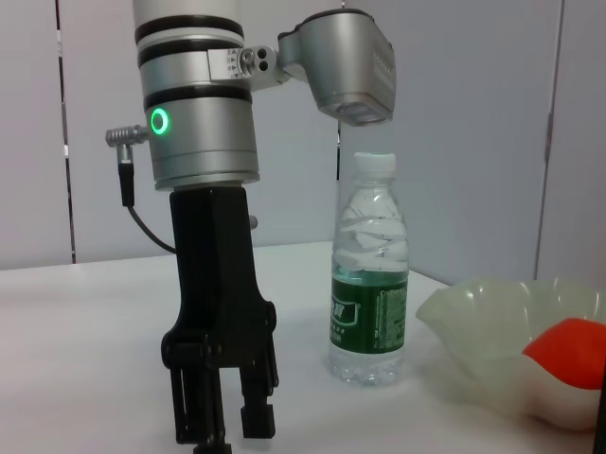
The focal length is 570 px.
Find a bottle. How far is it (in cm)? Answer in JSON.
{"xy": [371, 243], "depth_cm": 41.8}
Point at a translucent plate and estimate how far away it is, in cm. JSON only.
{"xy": [485, 321], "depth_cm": 51.0}
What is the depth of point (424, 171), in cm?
74.0
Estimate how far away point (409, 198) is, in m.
0.77
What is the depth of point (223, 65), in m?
0.29
